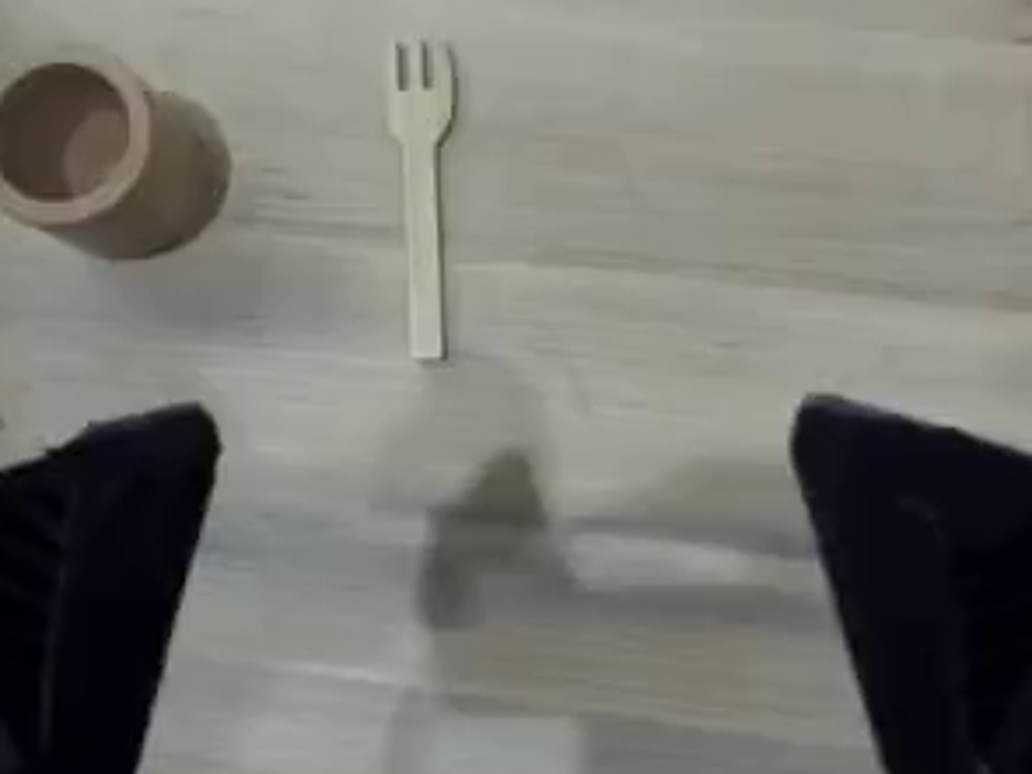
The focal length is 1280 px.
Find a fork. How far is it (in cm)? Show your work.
Position in the image: (425, 236)
Edges: (421, 40), (421, 358)
Size in the image = 358 - 40 = 318 px
Physical size ~ 11.1 cm
Depth = focal length * physical size / size in the image = 1280 * 11.1 / 318 = 44.7 cm
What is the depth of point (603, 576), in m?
0.420
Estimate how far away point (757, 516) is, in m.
0.419
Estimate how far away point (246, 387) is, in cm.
43.5
